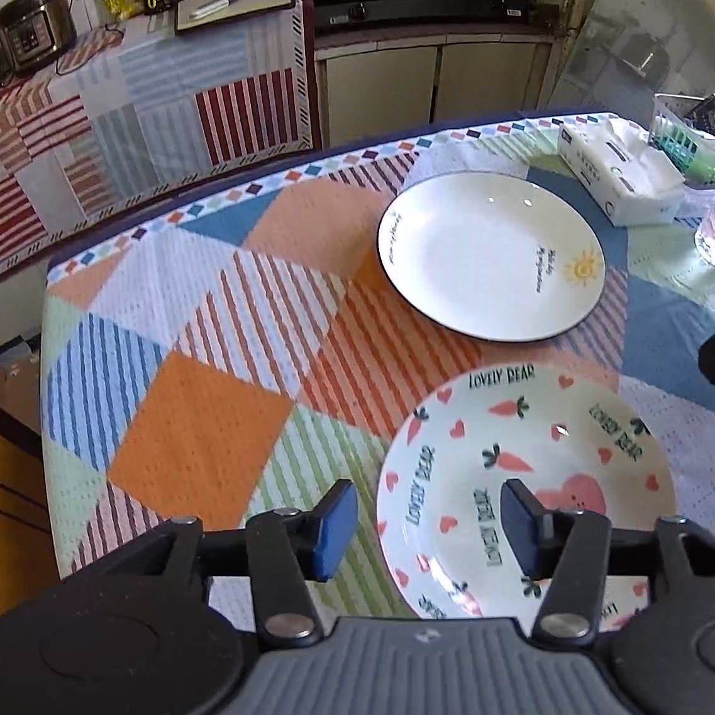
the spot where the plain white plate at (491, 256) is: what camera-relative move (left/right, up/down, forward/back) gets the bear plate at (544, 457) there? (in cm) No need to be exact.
2 cm left / 17 cm up / 11 cm forward
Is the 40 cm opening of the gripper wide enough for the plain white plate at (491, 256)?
yes
